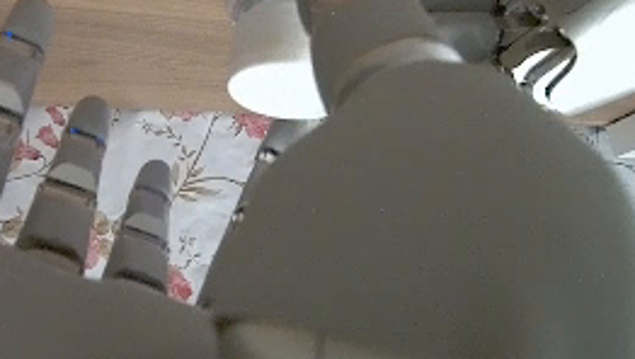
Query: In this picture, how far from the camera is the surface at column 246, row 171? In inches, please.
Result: 24.4 inches
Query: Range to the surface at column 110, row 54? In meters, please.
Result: 0.461 meters
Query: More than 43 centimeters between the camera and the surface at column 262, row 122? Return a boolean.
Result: true
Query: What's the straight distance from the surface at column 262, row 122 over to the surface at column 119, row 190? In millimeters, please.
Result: 189 millimeters
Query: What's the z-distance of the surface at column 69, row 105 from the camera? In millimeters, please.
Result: 530 millimeters
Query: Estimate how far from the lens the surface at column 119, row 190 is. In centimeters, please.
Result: 54.2 centimeters
